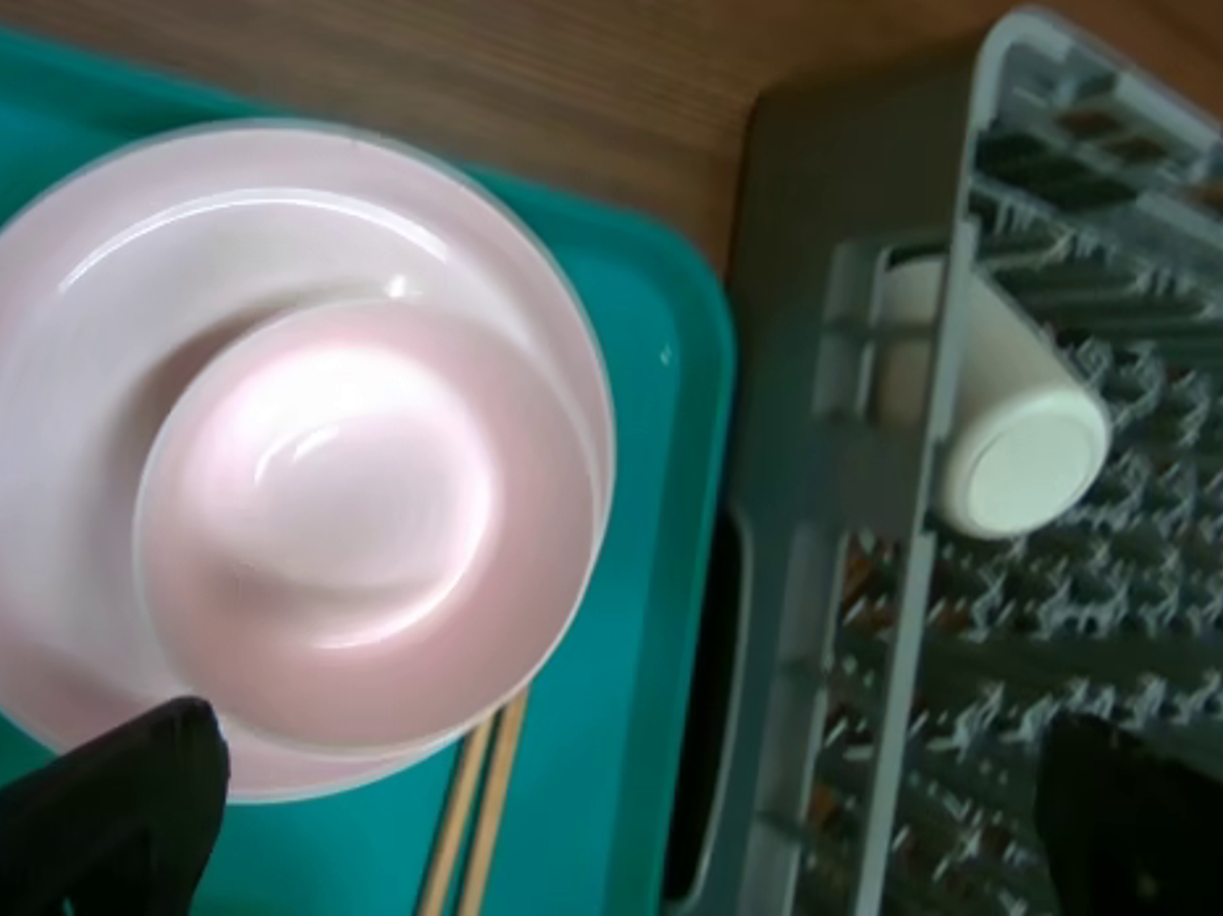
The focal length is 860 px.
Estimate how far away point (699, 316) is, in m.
0.31
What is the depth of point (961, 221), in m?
0.25
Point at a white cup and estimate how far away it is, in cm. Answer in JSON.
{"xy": [1032, 421], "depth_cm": 25.5}
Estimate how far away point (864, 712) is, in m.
0.27
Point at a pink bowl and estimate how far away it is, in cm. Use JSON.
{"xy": [373, 507], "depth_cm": 26.0}
